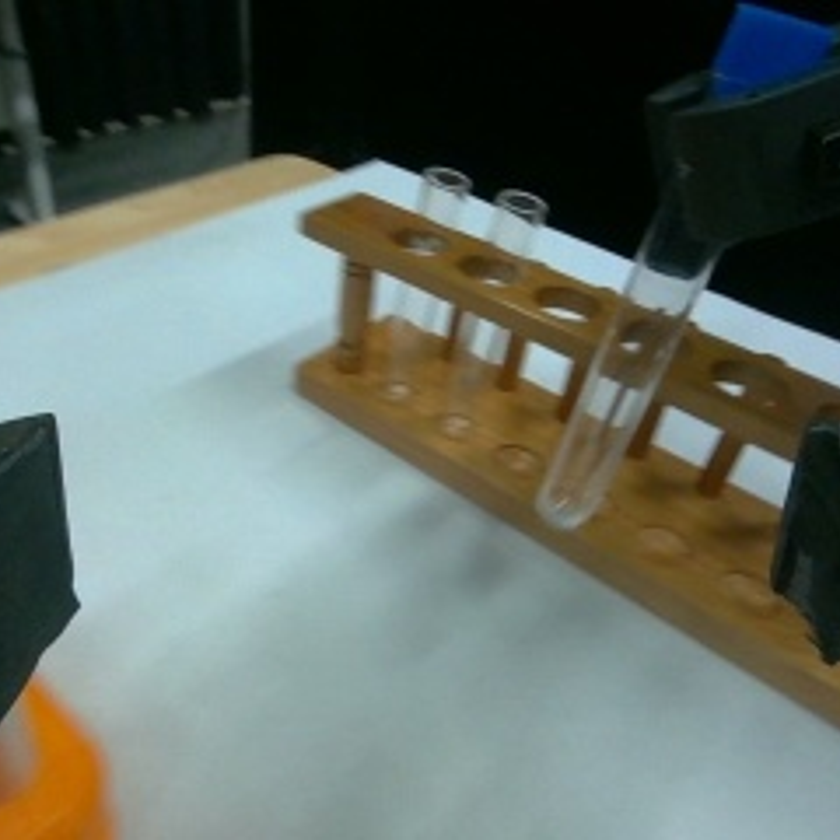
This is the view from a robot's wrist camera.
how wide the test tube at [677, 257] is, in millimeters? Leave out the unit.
13
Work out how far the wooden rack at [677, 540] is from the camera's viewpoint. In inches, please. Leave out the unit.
10.5
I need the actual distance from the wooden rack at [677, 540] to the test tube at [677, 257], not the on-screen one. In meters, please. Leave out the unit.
0.154
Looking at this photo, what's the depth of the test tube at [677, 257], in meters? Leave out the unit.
0.141
